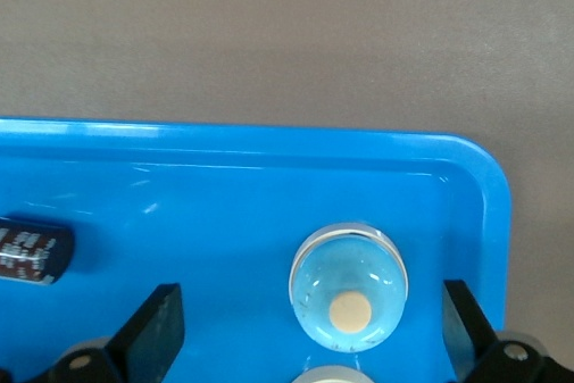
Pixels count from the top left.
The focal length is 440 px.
Input: Wider than 4 inches? I mean the shiny domed bell at (349,289).
Output: no
Input: Calculate the distance from the shiny domed bell at (349,289) to the tray at (226,184). Measure in inches. Just the number.
Output: 3.5
Input: Does the shiny domed bell at (349,289) or the tray at (226,184) sit farther from the camera?
Output: tray
